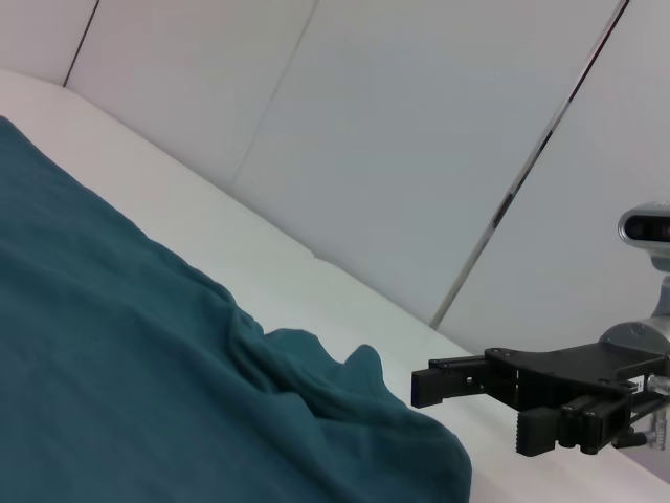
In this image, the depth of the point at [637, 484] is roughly 0.65 metres.
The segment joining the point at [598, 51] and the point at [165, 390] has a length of 0.66 metres.
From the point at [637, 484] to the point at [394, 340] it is 0.28 metres.
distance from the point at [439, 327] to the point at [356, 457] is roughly 0.46 metres
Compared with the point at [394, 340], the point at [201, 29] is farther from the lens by 0.30 metres.
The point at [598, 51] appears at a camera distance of 0.77 metres.
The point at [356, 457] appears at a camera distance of 0.41 metres.
